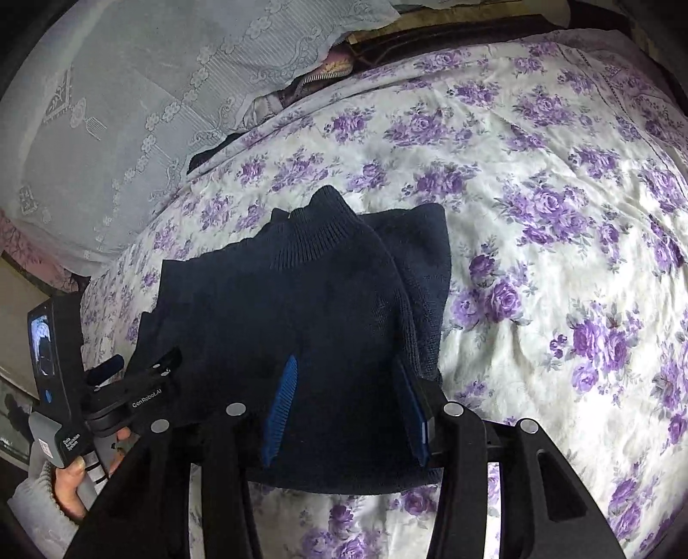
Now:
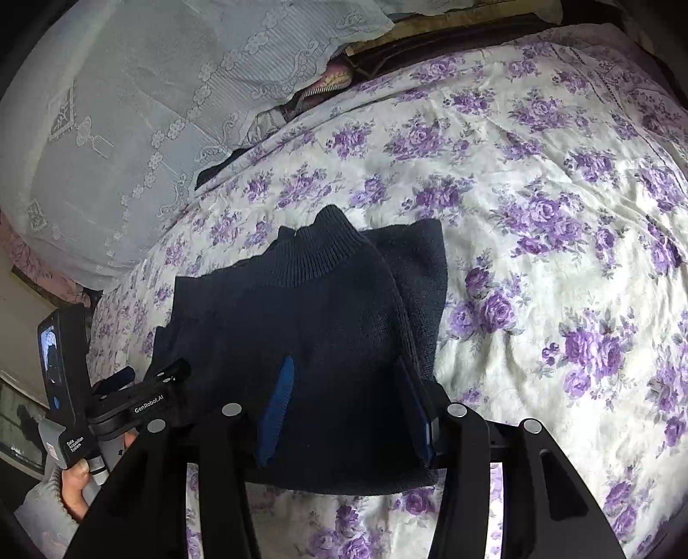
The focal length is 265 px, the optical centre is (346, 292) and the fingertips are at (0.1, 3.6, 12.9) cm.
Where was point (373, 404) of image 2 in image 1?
[371, 397]
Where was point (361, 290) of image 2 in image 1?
[360, 275]
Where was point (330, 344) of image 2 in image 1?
[328, 333]
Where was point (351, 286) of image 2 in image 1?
[349, 270]
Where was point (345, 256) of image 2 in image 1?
[342, 238]
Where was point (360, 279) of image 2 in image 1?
[358, 264]
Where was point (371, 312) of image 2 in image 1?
[370, 300]
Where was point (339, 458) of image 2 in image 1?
[334, 455]
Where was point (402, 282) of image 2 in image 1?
[404, 267]
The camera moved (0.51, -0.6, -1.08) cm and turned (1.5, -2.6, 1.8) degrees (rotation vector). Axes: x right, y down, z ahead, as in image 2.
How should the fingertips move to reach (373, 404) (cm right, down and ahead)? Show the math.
Same point in image 1: (371, 397)
Lens distortion: small
Corrected for the turn = (371, 397) rotated by (-1.5, 2.6, -1.8) degrees = (387, 405)
Shift in x = 387 - 373 = 14 px
Pixels from centre = 387 - 346 = 41 px
Depth = (focal length * move right - pixels from centre * move ahead) / shift = (265 * 0.51 - 41 * (-1.08)) / 14 = (135.15 - (-44.28)) / 14 = 179.43 / 14 = 12.8 cm
Right of the camera: about 1.4 cm
Down from the camera: about 5.8 cm
Offset = (right, down, depth) - fingertips = (1.4, 5.8, 12.8) - (0.1, 3.6, 12.9) = (1.3, 2.2, -0.1) cm
Between the fingers? no
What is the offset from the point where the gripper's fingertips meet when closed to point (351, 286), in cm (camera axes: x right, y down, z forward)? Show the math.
Same point in image 1: (349, 270)
Lens distortion: small
Corrected for the turn = (349, 270) rotated by (-1.5, 2.6, -1.8) degrees = (360, 277)
Shift in x = 360 - 351 = 9 px, too small to triangulate
Depth by eye: about 17.3 cm
Right of the camera = (x - centre x) * depth / focal length = (351 - 346) * 17.3 / 265 = 0.3 cm
Down from the camera = (y - centre y) * depth / focal length = (286 - 292) * 17.3 / 265 = -0.4 cm
Offset = (right, down, depth) - fingertips = (0.3, -0.4, 17.3) - (0.1, 3.6, 12.9) = (0.2, -4.0, 4.4) cm
Between the fingers? no
